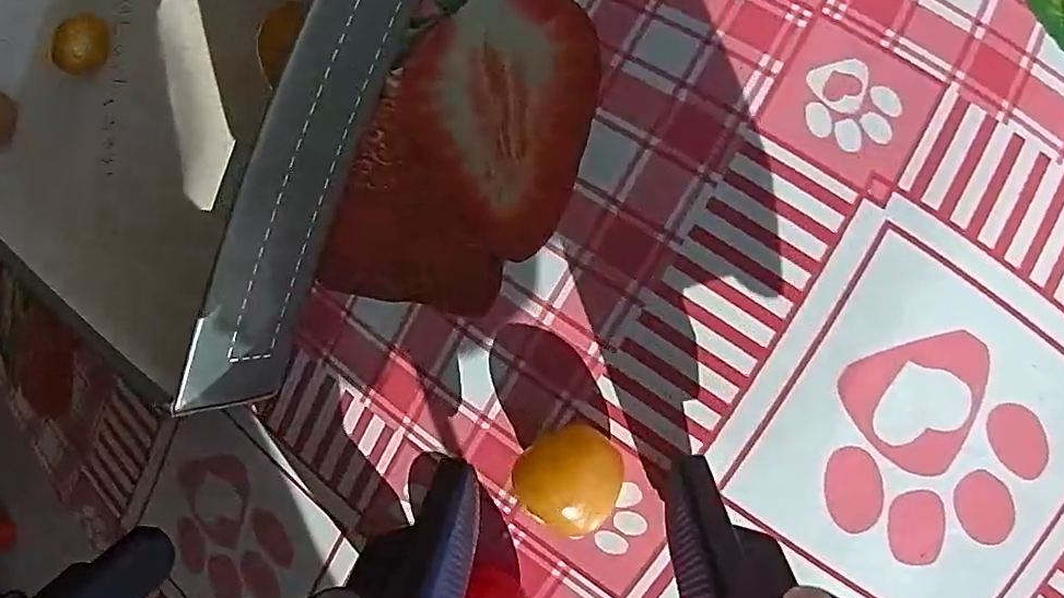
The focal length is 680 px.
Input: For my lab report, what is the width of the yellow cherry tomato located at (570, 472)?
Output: 0.021 m.
